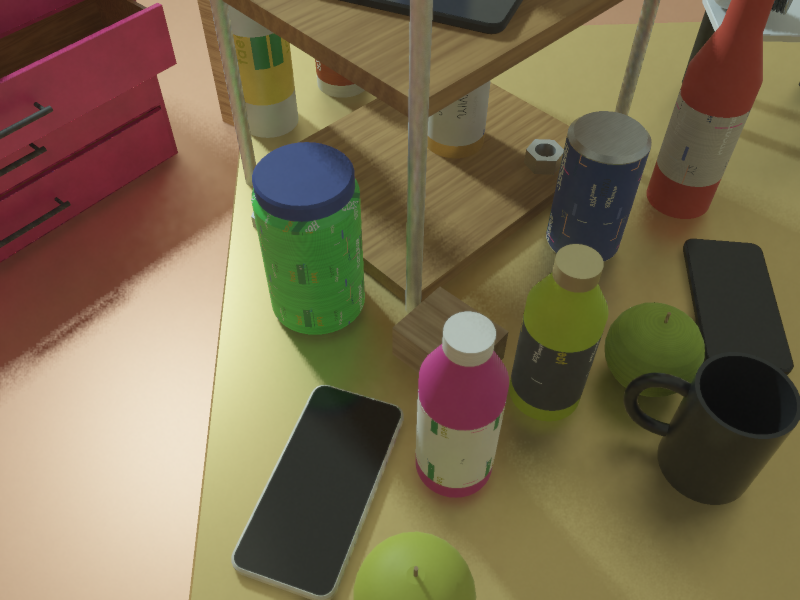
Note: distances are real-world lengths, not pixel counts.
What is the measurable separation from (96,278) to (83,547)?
21.88 inches

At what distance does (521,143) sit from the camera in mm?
761

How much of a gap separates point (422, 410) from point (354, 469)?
0.093 m

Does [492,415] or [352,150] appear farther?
[352,150]

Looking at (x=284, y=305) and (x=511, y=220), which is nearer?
(x=284, y=305)

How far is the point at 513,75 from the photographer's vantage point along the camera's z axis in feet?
2.840

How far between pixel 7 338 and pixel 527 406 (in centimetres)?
116.4

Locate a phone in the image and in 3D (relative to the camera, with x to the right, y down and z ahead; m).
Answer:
(319, 494), at (-0.056, 0.134, 0.524)

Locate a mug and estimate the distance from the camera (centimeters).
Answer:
(708, 443), 48.4 centimeters

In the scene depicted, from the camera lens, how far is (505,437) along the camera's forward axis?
0.563 metres

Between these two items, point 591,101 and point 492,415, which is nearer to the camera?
point 492,415

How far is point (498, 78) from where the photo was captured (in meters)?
0.862

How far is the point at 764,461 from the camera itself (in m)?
0.488

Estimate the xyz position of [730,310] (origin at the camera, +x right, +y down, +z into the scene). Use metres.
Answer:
(0.275, 0.009, 0.632)

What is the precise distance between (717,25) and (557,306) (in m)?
0.425

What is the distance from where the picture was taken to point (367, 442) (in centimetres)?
55.0

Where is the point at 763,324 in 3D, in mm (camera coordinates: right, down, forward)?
(298, 20, 623)

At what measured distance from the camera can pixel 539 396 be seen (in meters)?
0.550

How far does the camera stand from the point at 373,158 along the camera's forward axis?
74.5 centimetres
